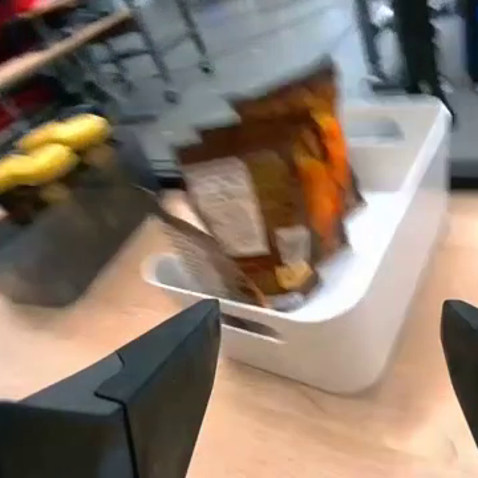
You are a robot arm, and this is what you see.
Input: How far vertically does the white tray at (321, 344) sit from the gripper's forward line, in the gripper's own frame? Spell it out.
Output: Down: six centimetres.
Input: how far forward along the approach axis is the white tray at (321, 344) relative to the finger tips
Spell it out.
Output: Eight centimetres.
